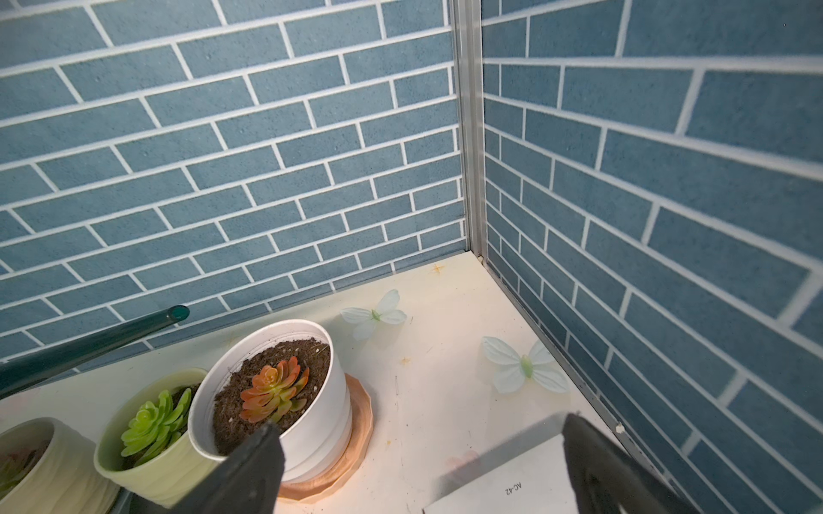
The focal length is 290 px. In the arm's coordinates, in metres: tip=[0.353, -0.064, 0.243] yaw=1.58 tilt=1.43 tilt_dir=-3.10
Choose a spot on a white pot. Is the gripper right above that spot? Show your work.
White pot: at (315, 440)
Where the gripper would land: below the picture
Offset right in the picture: about -0.117 m
Offset up in the picture: about 0.077 m
Picture right, in the arm's axes = (cos(yaw), sin(yaw)) = (cos(1.58), sin(1.58)) = (-0.009, 1.000)
Picture up, in the arm's axes = (-sin(yaw), cos(yaw)) = (-1.000, -0.009)
Move = offset right * picture right + offset up * picture up = -0.117 * (-0.009, 1.000) + 0.077 * (-1.000, -0.009) = (-0.076, -0.118) m
New position = tip + move = (0.353, -0.064) + (-0.076, -0.118) = (0.277, -0.182) m
Distance to move = sqrt((-0.076)^2 + (-0.118)^2) = 0.140 m
Lined up (within 0.02 m)? 0.140 >= 0.02, so no
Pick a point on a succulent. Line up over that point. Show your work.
Succulent: at (272, 391)
Where the gripper would land: below the picture
Offset right in the picture: about -0.160 m
Offset up in the picture: about 0.109 m
Picture right, in the arm's axes = (cos(yaw), sin(yaw)) = (cos(1.58), sin(1.58)) = (-0.009, 1.000)
Picture up, in the arm's axes = (-sin(yaw), cos(yaw)) = (-1.000, -0.009)
Move = offset right * picture right + offset up * picture up = -0.160 * (-0.009, 1.000) + 0.109 * (-1.000, -0.009) = (-0.108, -0.161) m
New position = tip + move = (0.353, -0.064) + (-0.108, -0.161) = (0.245, -0.225) m
Distance to move = sqrt((-0.108)^2 + (-0.161)^2) = 0.194 m
Lined up before the move (within 0.02 m)? 0.194 >= 0.02, so no
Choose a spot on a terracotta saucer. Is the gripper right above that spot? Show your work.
Terracotta saucer: at (310, 491)
Where the gripper would land: below the picture
Offset right in the picture: about -0.151 m
Offset up in the picture: about 0.069 m
Picture right, in the arm's axes = (cos(yaw), sin(yaw)) = (cos(1.58), sin(1.58)) = (-0.009, 1.000)
Picture up, in the arm's axes = (-sin(yaw), cos(yaw)) = (-1.000, -0.009)
Move = offset right * picture right + offset up * picture up = -0.151 * (-0.009, 1.000) + 0.069 * (-1.000, -0.009) = (-0.068, -0.152) m
New position = tip + move = (0.353, -0.064) + (-0.068, -0.152) = (0.285, -0.216) m
Distance to move = sqrt((-0.068)^2 + (-0.152)^2) = 0.167 m
Lined up (within 0.02 m)? 0.167 >= 0.02, so no
